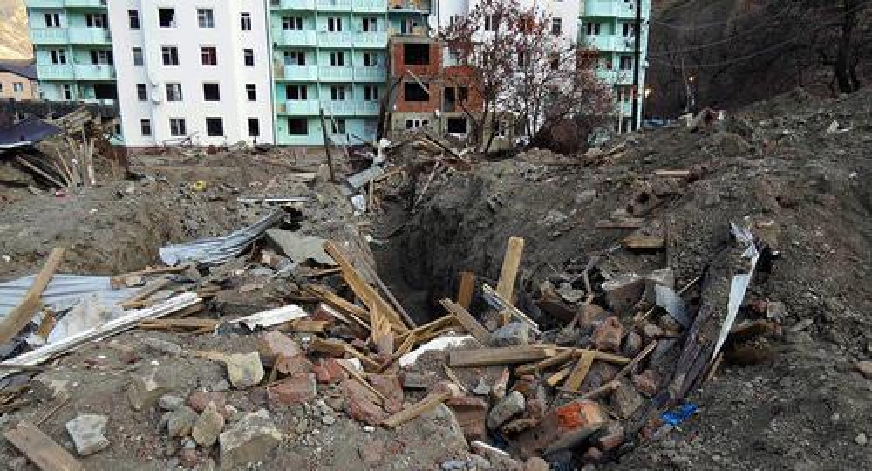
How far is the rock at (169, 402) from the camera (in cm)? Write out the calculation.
Edges: (158, 400), (183, 405)
True size ≈ 20.4 cm
Size in the image = √((183 − 158)² + (405 − 400)²) = 25 px
Focal length ≈ 540 px
Distance from the camera = focal length × true size ÷ size in the image = 540 × 20.4 ÷ 25 = 440.6 cm
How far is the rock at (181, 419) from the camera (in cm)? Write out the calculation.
Edges: (167, 418), (196, 418)
True size ≈ 21.9 cm
Size in the image = 196 − 167 = 29 px
Distance from the camera = focal length × true size ÷ size in the image = 540 × 21.9 ÷ 29 = 407.8 cm
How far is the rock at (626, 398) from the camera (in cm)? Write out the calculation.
Edges: (613, 411), (636, 389)
True size ≈ 28.1 cm
Size in the image = √((636 − 613)² + (411 − 389)²) = 32 px
Distance from the camera = focal length × true size ÷ size in the image = 540 × 28.1 ÷ 32 = 474.2 cm
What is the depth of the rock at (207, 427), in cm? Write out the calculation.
Edges: (216, 405), (196, 443)
True size ≈ 31.4 cm
Size in the image = √((216 − 196)² + (443 − 405)²) = 43 px
Distance from the camera = focal length × true size ÷ size in the image = 540 × 31.4 ÷ 43 = 394.3 cm
